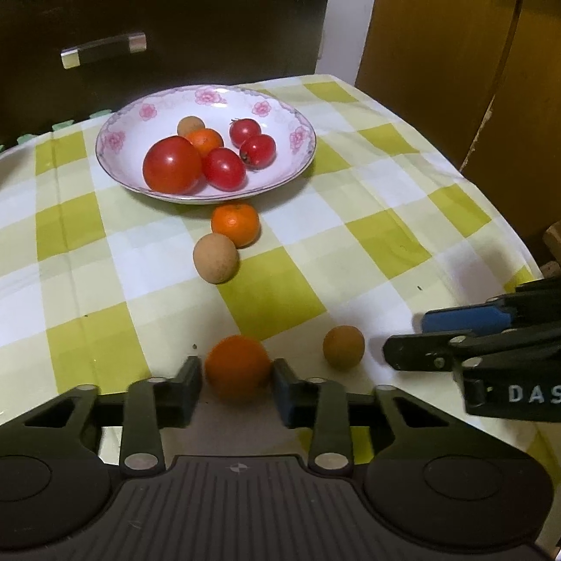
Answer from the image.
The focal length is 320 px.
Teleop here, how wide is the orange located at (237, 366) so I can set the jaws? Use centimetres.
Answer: Maybe 3.0cm.
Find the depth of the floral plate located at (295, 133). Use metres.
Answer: 0.252m, roughly.
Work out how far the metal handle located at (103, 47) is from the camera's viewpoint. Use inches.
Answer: Around 9.1in.
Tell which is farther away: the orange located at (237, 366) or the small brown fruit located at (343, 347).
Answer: That would be the small brown fruit.
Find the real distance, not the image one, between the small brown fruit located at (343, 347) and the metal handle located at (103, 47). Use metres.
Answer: Estimated: 0.337m.
